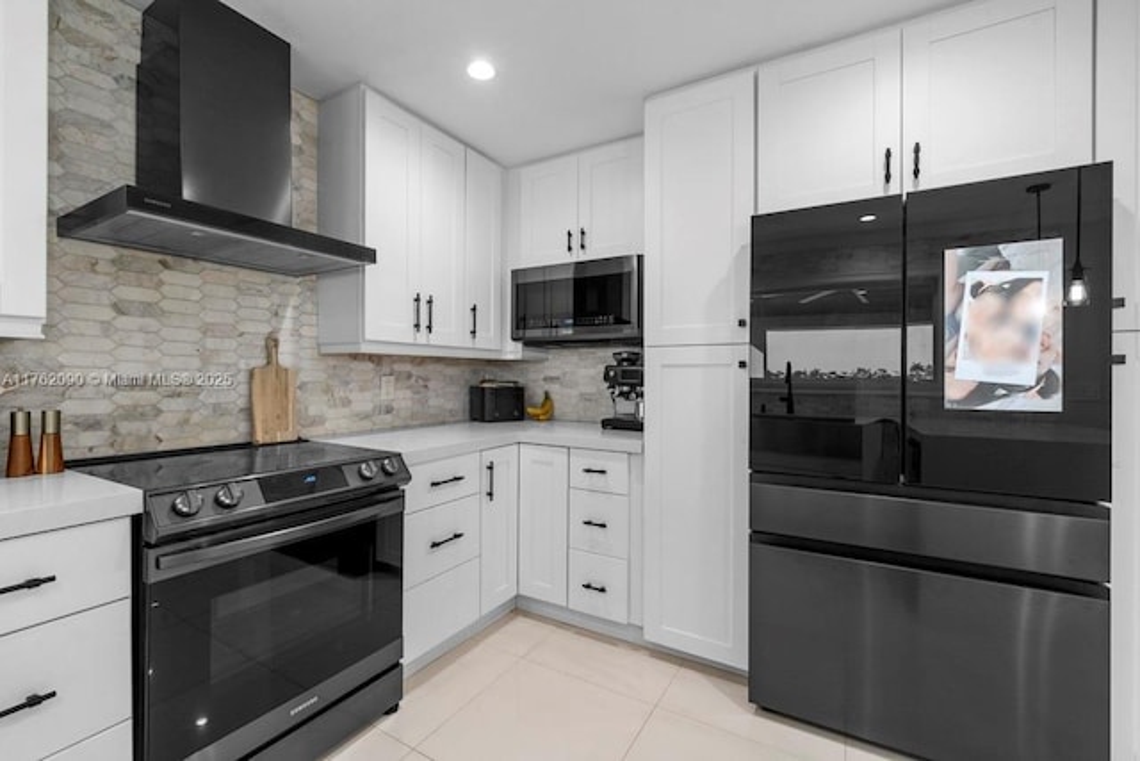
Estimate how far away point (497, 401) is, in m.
3.318
